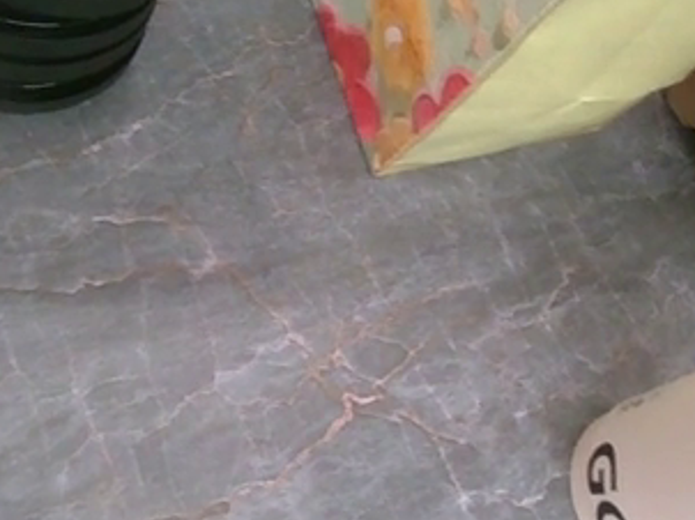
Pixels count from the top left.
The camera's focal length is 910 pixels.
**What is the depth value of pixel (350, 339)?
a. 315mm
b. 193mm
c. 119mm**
a

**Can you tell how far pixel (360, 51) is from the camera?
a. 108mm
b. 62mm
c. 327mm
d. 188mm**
c

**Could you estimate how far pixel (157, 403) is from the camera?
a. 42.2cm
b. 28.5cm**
b

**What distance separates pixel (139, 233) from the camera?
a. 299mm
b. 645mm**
a

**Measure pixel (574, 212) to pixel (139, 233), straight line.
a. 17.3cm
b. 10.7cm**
a

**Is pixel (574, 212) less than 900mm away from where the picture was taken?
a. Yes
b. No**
a

